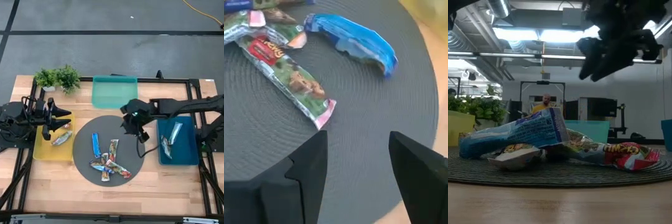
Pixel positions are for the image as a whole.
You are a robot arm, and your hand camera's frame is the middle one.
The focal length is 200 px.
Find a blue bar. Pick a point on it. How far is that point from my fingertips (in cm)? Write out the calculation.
Where the fingertips would meet: at (358, 144), depth ≈ 10.9 cm
Blue bar: at (351, 38), depth ≈ 23.7 cm
Forward = object depth - fingertip depth = 23.7 - 10.9 = 12.8 cm
Right of the fingertips ≈ 0.5 cm
Down from the fingertips ≈ -10.5 cm
Total distance = sqrt(forward^2 + right^2 + down^2) = sqrt(12.8^2 + 0.5^2 + (-10.5)^2) = 16.6 cm
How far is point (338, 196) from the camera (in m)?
0.228
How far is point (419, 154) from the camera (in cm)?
8.1
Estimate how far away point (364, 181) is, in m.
0.239
